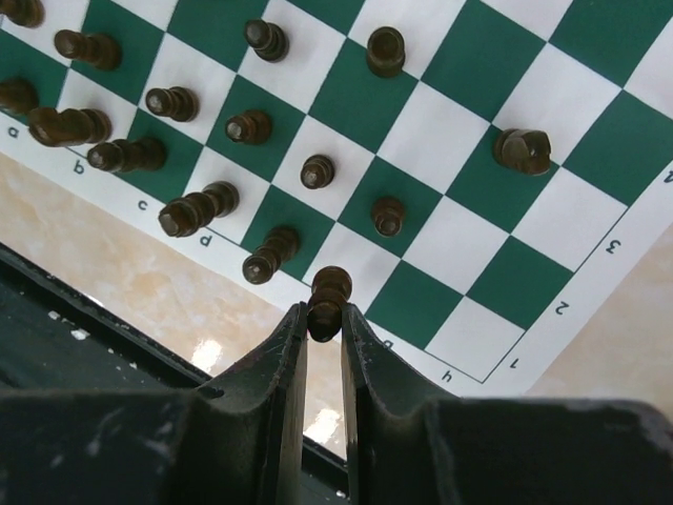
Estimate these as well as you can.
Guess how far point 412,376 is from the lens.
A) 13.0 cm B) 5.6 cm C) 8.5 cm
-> C) 8.5 cm
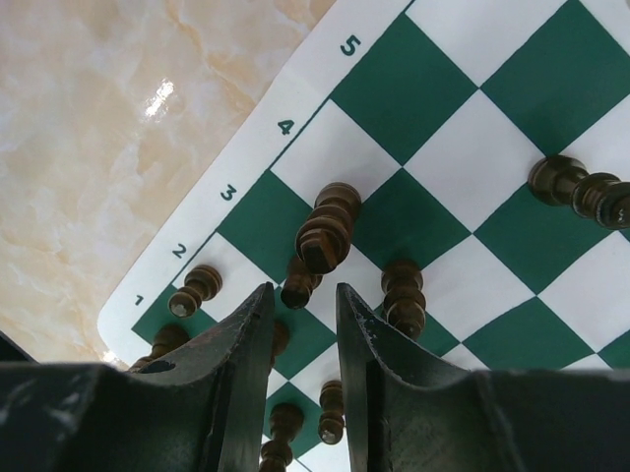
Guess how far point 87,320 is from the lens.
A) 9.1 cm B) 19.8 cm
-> B) 19.8 cm
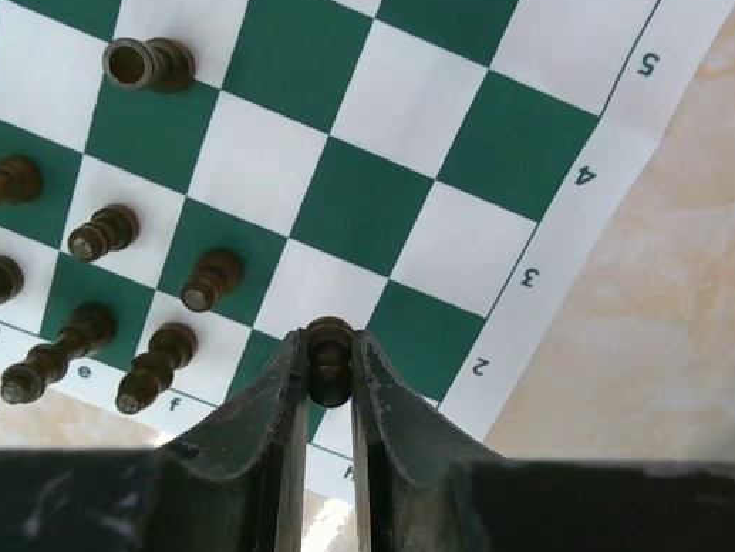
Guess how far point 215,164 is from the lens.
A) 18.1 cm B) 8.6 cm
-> A) 18.1 cm
